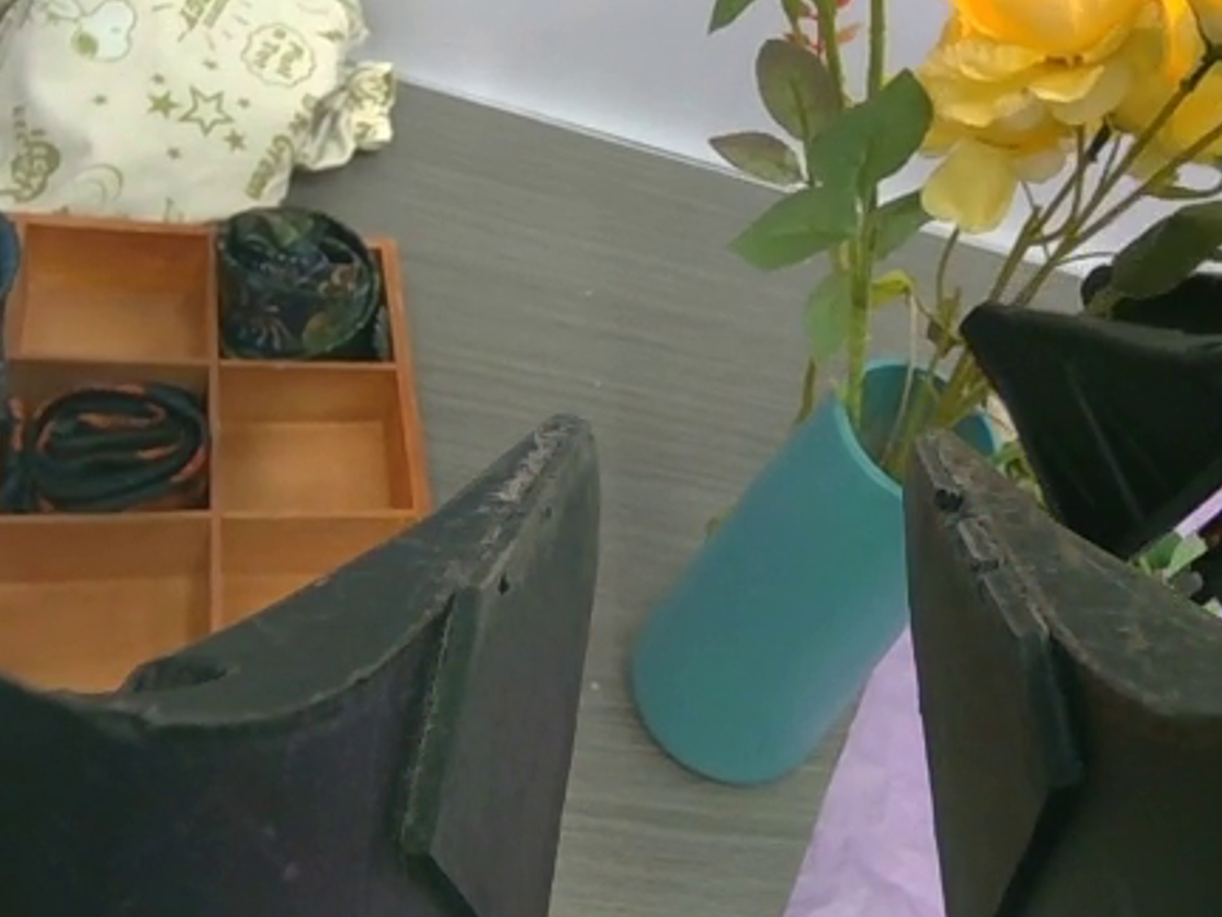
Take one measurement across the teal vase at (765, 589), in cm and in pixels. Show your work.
True size ≈ 8.5 cm
Edges: (705, 542), (870, 671)
Size in the image = √((870 − 705)² + (671 − 542)²) = 209 px
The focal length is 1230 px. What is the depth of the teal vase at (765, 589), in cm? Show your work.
Distance from the camera = focal length × true size / size in the image = 1230 × 8.5 / 209 = 50.0 cm
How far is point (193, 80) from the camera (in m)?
0.623
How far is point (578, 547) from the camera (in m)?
0.131
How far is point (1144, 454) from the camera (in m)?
0.289
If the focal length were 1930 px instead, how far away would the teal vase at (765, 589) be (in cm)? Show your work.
Distance from the camera = focal length × true size / size in the image = 1930 × 8.5 / 209 = 78.5 cm
